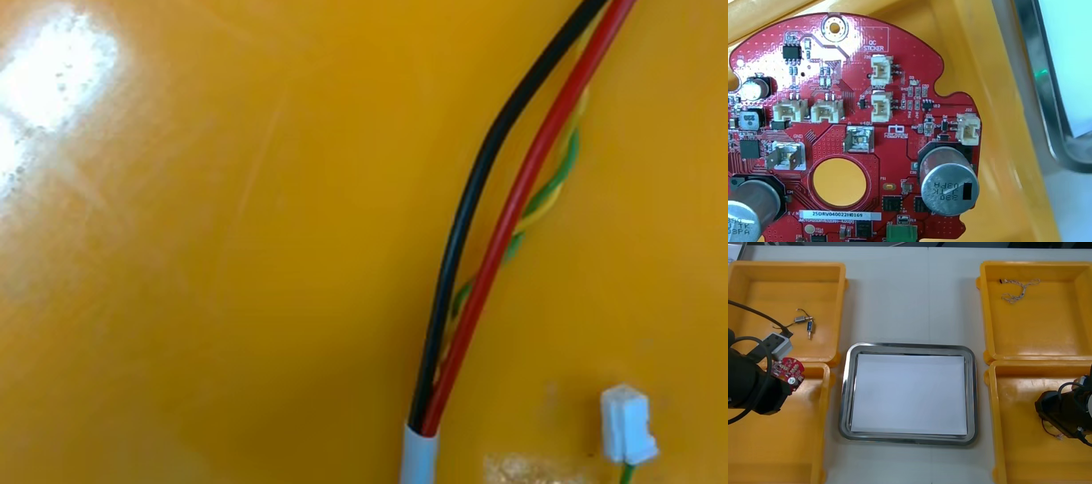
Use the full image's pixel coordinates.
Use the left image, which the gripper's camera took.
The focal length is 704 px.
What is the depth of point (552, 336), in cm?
8.6
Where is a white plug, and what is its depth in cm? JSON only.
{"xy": [624, 423], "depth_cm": 8.6}
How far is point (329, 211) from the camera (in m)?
0.081
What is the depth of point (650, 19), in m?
0.073
